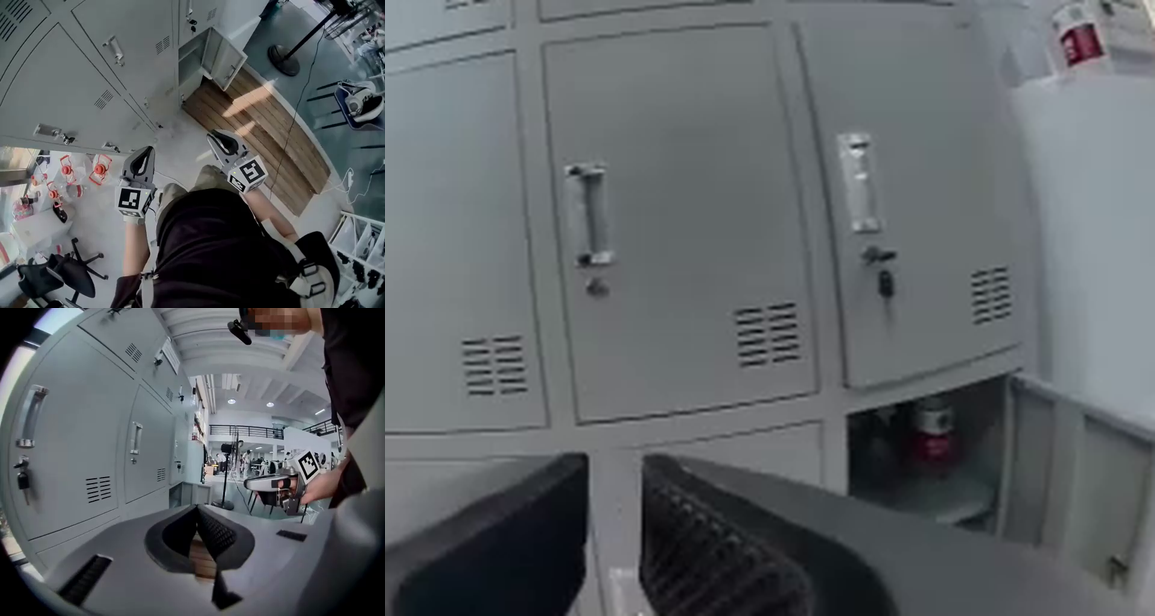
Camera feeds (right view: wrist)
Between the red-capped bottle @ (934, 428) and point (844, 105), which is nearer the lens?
Point (844, 105).

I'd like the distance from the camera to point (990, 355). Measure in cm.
57.3 cm.

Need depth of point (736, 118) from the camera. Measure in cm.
45.7 cm.

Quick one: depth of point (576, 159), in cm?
40.7 cm.

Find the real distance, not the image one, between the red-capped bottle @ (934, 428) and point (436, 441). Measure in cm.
71.5 cm.

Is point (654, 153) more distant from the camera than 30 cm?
Yes.

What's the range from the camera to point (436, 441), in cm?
38.2 cm.

